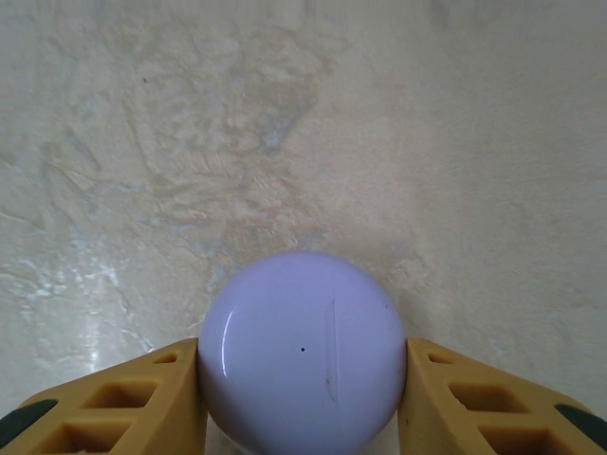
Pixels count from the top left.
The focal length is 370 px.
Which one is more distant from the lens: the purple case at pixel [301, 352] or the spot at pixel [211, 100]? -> I'd go with the spot at pixel [211, 100].
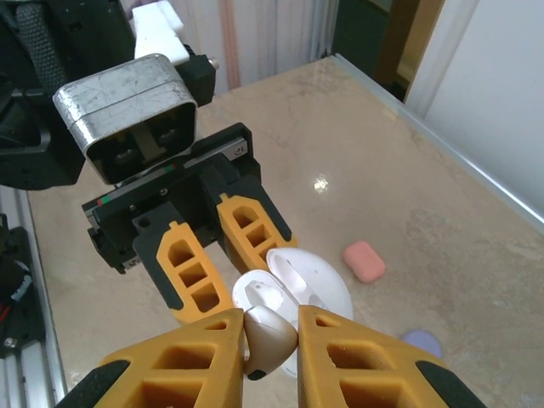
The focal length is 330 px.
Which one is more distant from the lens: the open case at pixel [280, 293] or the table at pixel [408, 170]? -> I'd go with the table.
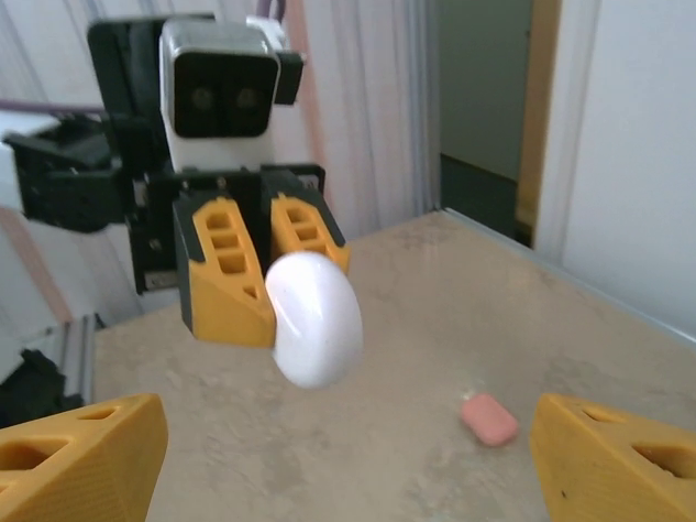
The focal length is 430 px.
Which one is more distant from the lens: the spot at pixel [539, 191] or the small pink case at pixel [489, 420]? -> I'd go with the spot at pixel [539, 191].
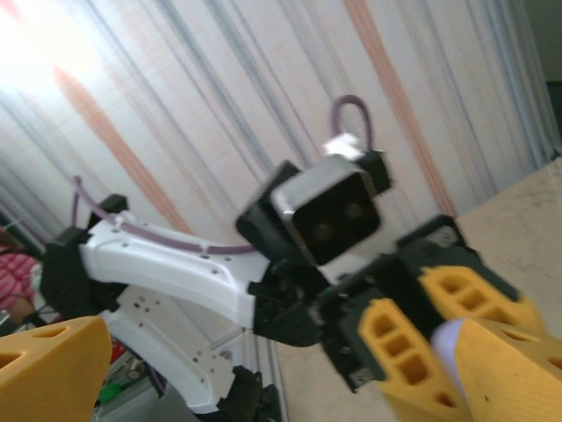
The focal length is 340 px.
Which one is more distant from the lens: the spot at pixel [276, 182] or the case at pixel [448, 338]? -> I'd go with the spot at pixel [276, 182].
